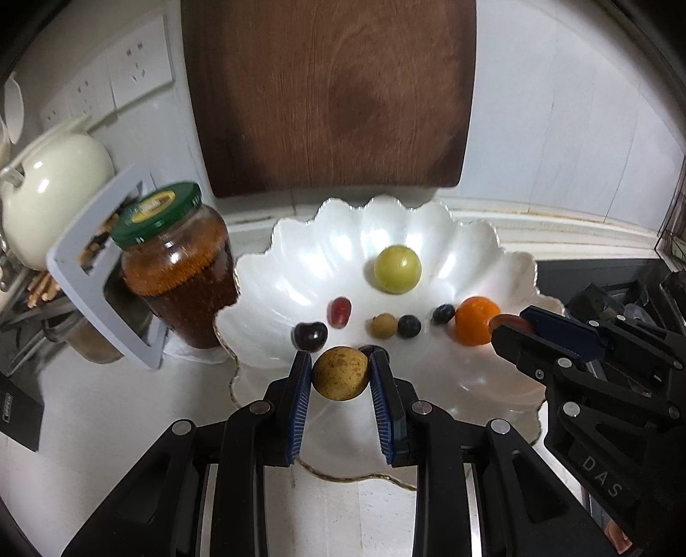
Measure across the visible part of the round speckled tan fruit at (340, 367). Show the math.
Real span ≈ 2.5 cm
Opposite edges: (340, 345), (340, 401)
Span in the image = 401 - 345 = 56 px
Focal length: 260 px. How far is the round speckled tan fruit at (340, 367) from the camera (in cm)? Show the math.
Distance from the camera = focal length * real span / span in the image = 260 * 2.5 / 56 = 11.6 cm
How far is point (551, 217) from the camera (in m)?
0.316
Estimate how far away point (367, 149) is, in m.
0.225
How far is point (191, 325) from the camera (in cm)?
20.1
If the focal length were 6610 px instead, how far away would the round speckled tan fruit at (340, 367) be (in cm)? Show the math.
Distance from the camera = focal length * real span / span in the image = 6610 * 2.5 / 56 = 295.1 cm
